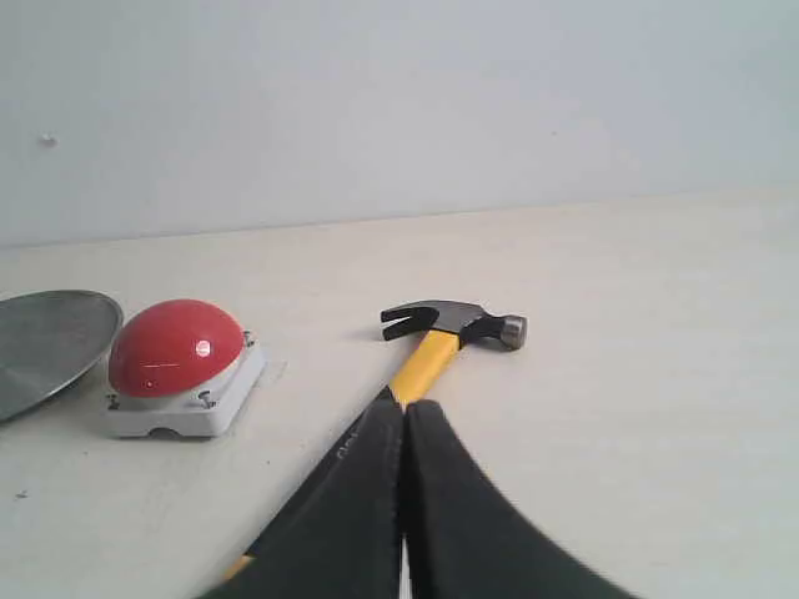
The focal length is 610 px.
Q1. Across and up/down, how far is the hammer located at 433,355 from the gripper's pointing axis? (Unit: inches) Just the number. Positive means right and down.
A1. (1.1, 5.1)

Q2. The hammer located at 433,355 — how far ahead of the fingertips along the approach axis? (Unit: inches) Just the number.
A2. 11.3

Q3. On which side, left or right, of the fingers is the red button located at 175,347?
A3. left

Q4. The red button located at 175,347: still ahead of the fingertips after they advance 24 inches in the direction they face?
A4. no

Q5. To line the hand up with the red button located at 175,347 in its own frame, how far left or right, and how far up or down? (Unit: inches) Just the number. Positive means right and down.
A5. (-5.8, 4.5)

